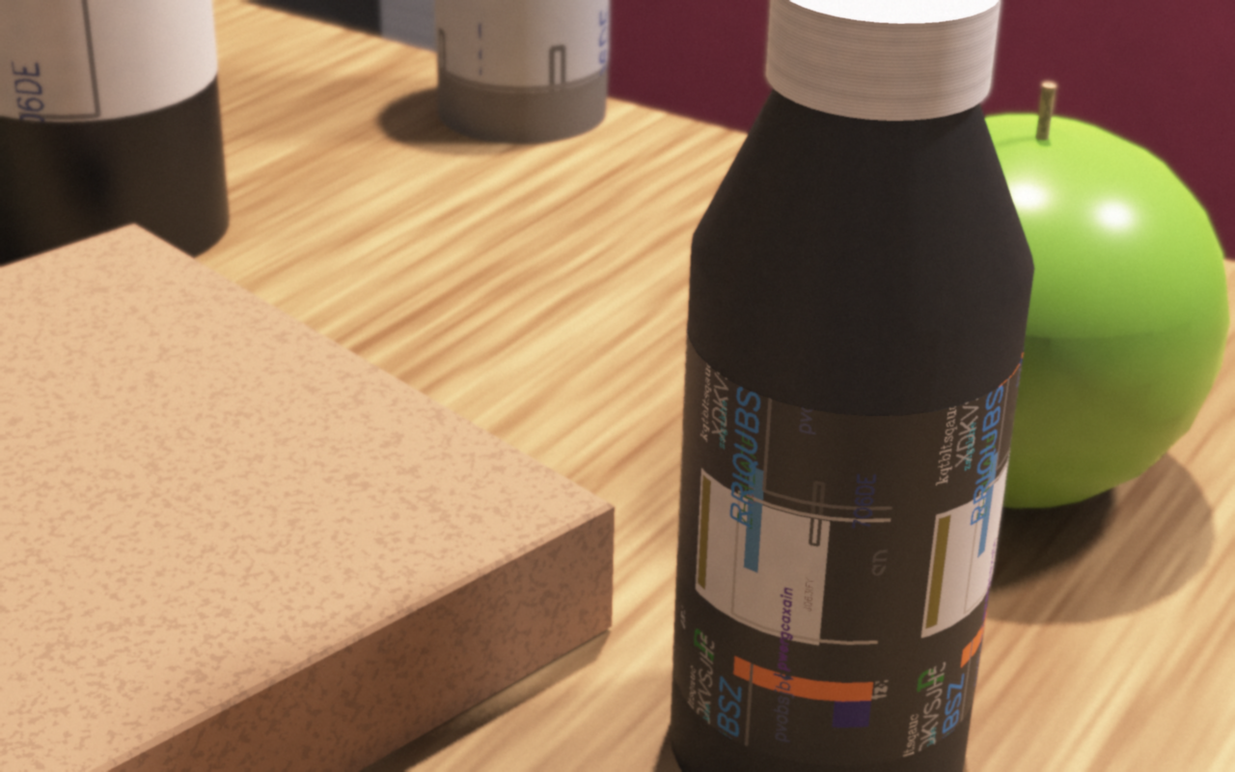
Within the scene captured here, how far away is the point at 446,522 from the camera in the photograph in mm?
324

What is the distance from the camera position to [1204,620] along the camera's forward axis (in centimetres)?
35.0

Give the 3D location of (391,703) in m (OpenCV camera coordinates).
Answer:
(-0.036, 0.050, 0.309)

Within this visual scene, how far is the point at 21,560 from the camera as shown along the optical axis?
1.025 ft

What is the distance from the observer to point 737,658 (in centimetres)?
28.9

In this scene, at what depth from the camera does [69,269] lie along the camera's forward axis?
40.1 cm

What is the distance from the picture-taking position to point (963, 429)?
0.875 ft

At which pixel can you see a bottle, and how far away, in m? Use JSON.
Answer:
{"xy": [848, 400], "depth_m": 0.260}

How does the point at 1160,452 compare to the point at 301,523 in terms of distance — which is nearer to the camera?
the point at 301,523

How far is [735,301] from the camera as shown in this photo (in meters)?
0.262

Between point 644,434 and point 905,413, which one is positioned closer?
point 905,413

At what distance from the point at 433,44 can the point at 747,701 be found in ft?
9.263

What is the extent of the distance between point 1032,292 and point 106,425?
0.541ft

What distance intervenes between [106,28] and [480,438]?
0.483 feet

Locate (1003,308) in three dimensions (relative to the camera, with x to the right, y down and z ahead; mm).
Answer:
(52, -10, 261)

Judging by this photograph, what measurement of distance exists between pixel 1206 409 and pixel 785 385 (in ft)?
0.602

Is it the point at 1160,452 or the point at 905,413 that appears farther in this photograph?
the point at 1160,452

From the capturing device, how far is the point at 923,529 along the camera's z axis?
272 millimetres
